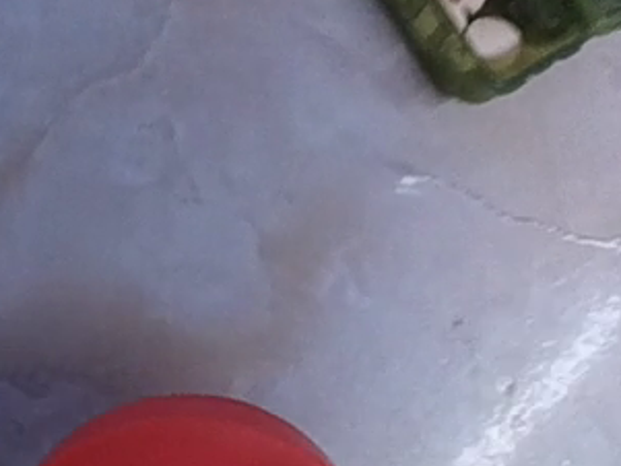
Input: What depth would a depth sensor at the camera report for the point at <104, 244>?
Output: 13.3cm
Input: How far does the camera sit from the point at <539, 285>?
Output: 15.0cm
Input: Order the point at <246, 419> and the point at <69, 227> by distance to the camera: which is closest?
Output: the point at <246, 419>
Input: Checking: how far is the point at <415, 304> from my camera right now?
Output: 14.3cm
